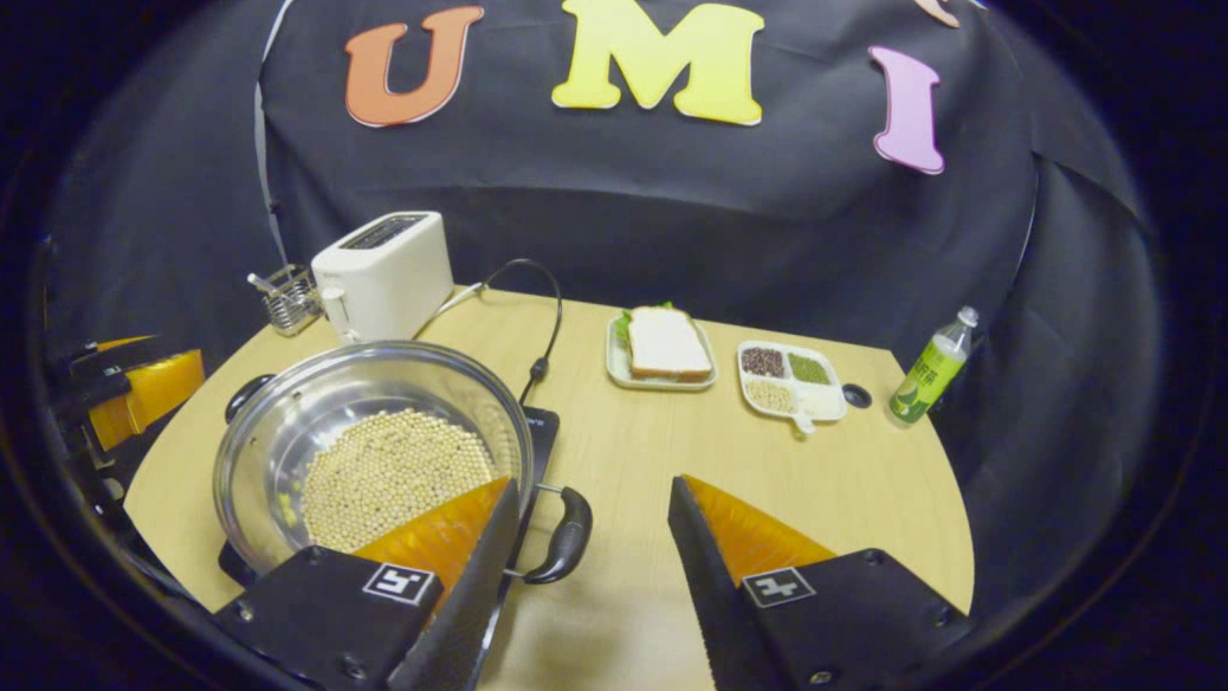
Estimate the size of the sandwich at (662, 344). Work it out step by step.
Real span ≈ 10.2 cm
Edge pixels: (629, 344), (702, 344)
Span in the image = 702 − 629 = 73 px
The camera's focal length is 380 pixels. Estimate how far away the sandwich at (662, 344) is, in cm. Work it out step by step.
Distance from the camera = focal length × real span / span in the image = 380 × 10.2 / 73 = 53.1 cm
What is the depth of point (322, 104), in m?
0.484
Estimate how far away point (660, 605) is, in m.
0.244
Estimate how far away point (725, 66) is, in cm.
45.9
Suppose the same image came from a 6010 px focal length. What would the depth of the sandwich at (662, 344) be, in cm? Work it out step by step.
Distance from the camera = focal length × real span / span in the image = 6010 × 10.2 / 73 = 839.8 cm
